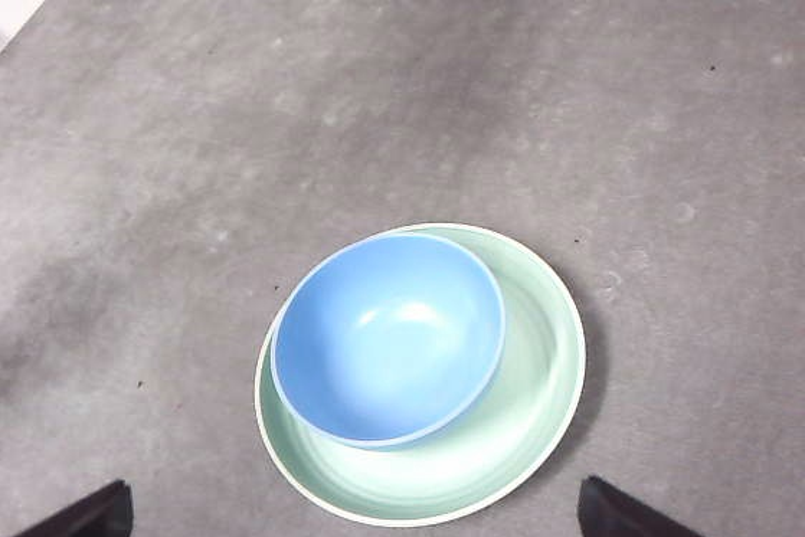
[request] What's the camera's distance to the green plate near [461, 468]?
[reply] approximately 36.8cm
[request] How far must the arm move sideways so the gripper is aligned with the blue bowl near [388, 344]?
[reply] 2.1cm right
[request] What is the distance between the camera and the blue bowl?
[reply] approximately 42.3cm
[request] In the left-right direction, how far is the green plate from the fingers?
[reply] 6.0cm right
